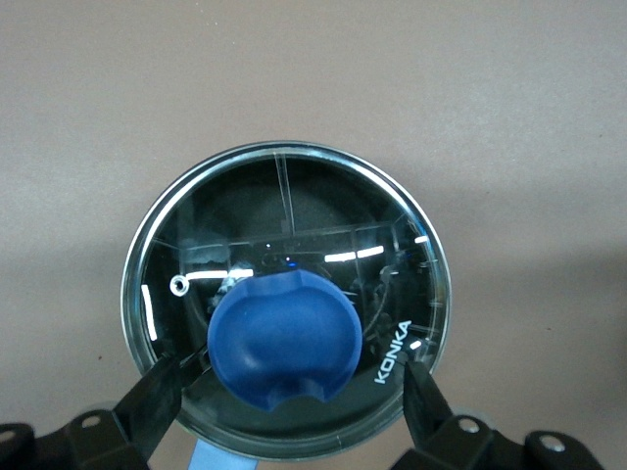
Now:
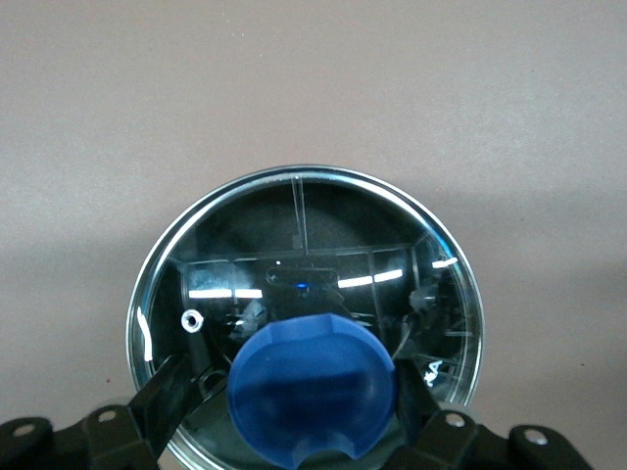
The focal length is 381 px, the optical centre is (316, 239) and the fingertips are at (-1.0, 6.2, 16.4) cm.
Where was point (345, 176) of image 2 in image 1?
[323, 153]
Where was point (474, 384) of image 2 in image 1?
[442, 347]
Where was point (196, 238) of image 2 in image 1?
[184, 219]
